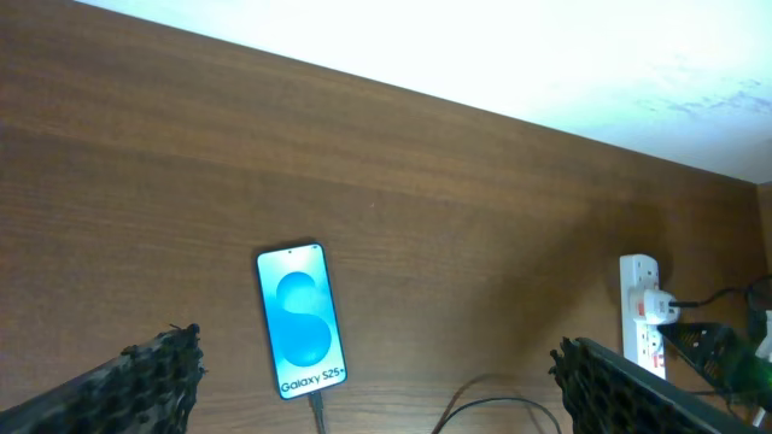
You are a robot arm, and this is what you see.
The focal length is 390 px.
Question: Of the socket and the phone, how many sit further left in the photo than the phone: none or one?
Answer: None

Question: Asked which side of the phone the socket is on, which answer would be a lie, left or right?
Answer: Left

